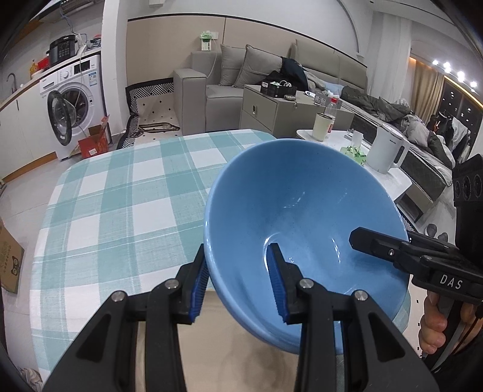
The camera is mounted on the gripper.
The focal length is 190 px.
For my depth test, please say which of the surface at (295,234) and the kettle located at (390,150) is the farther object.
I'd go with the kettle located at (390,150).
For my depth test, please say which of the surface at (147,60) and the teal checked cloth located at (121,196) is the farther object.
I'd go with the surface at (147,60).
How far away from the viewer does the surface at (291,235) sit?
Roughly 18.8 cm.
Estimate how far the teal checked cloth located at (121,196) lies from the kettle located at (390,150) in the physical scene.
Somewhere around 104.8 cm.
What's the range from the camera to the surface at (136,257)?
The depth is 24.4 cm.
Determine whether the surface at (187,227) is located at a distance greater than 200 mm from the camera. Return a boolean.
True
